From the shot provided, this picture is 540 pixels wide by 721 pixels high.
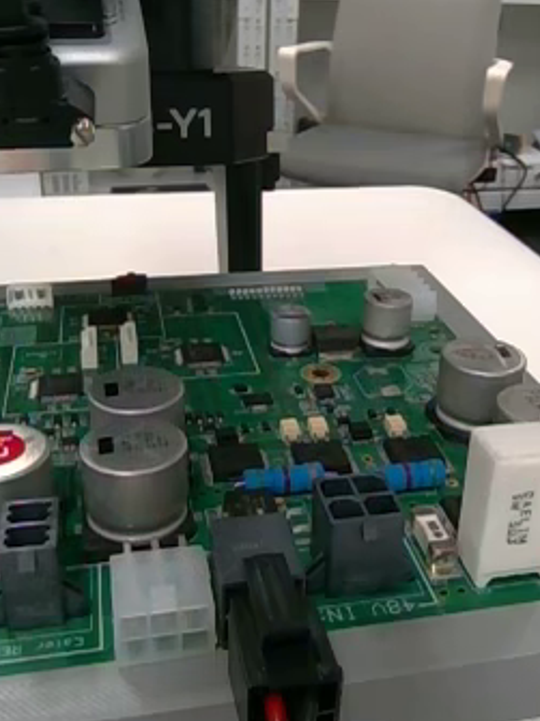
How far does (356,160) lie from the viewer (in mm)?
1939

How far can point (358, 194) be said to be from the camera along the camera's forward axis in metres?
0.853

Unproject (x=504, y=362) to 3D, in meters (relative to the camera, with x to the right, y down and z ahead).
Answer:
(0.050, 0.000, 0.178)

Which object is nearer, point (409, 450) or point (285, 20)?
point (409, 450)

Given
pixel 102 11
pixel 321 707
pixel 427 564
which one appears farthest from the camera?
pixel 102 11

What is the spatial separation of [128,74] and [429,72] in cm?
206.2

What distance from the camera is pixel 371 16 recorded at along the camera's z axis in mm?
2138

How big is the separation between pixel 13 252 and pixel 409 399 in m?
0.550

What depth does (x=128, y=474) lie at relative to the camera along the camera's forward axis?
14.0 cm

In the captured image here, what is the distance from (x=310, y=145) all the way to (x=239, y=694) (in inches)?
78.38

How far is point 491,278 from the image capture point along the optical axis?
662 mm

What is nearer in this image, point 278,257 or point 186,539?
point 186,539

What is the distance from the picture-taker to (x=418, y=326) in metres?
0.226

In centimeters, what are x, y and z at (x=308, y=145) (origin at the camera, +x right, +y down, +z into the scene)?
(9.4, -51.4, 202.0)

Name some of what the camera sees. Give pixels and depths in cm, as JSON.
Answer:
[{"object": "black socket", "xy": [254, 545], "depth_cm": 12.9}]

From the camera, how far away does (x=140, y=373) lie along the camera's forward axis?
174 millimetres

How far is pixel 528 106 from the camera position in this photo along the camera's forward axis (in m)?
3.094

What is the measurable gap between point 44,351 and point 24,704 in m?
0.117
